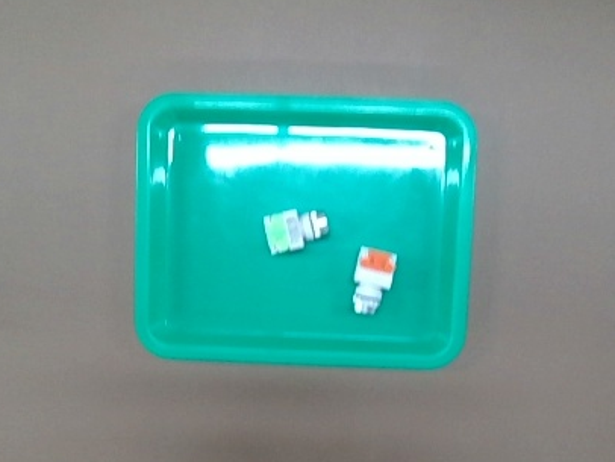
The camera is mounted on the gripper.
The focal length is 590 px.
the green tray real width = 12.9 in.
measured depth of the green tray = 23.5 in.
